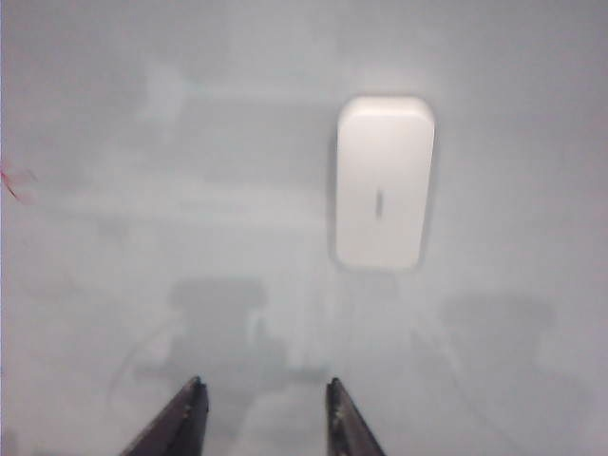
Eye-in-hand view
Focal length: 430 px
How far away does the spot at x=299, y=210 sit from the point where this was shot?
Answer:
33.0cm
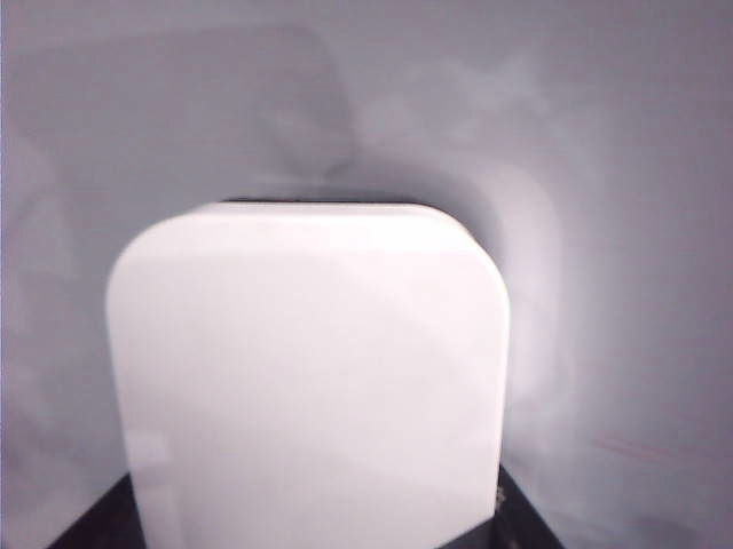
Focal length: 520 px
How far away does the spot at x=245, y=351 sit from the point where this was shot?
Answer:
8.0cm
